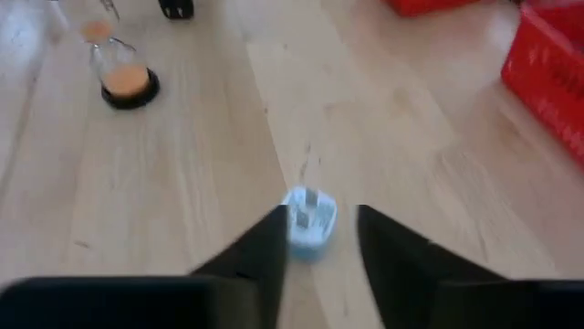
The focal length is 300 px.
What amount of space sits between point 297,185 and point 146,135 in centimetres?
12.4

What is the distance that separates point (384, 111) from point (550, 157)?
12.2cm

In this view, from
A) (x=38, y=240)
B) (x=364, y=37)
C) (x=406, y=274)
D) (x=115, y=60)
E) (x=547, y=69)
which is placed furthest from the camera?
(x=364, y=37)

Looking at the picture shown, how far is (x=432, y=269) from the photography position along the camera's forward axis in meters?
0.061

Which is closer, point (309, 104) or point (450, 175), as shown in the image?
point (450, 175)

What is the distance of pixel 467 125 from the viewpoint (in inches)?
9.01

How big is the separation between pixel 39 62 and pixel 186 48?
0.135 meters

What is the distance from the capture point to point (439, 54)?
10.87 inches

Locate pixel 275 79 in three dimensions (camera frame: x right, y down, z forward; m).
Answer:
(-0.017, -0.077, 0.259)

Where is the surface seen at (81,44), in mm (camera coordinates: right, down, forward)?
(-211, -121, 289)

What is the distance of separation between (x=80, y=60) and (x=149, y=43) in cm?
6.4

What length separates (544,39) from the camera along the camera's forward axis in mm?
205

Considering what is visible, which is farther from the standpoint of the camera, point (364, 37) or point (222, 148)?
point (364, 37)

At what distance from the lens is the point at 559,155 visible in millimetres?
213

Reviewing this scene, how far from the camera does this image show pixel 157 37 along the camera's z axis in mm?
292

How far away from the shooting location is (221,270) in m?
0.060

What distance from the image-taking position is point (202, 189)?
0.200 metres
